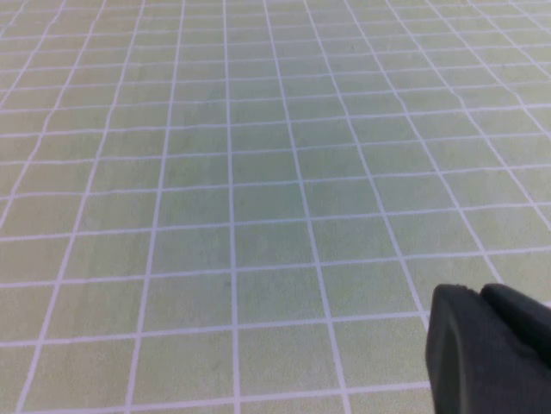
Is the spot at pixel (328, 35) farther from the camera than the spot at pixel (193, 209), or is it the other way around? spot at pixel (328, 35)
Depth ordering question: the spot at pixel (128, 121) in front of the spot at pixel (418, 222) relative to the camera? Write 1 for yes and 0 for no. 0
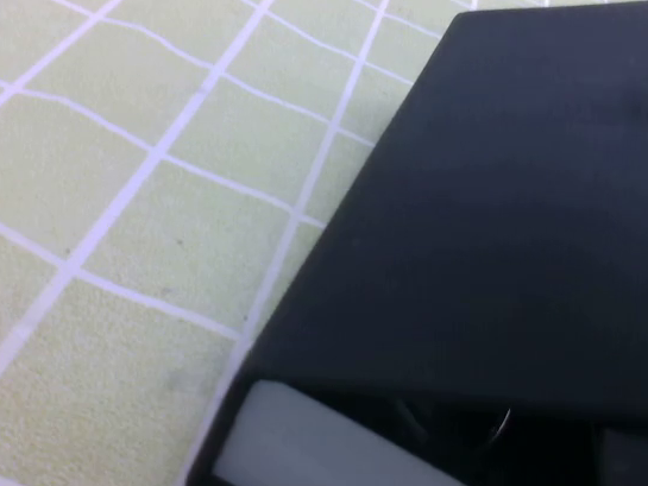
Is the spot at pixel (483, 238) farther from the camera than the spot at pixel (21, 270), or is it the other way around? spot at pixel (21, 270)
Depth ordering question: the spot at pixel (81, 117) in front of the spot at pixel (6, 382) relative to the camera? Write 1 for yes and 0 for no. 0
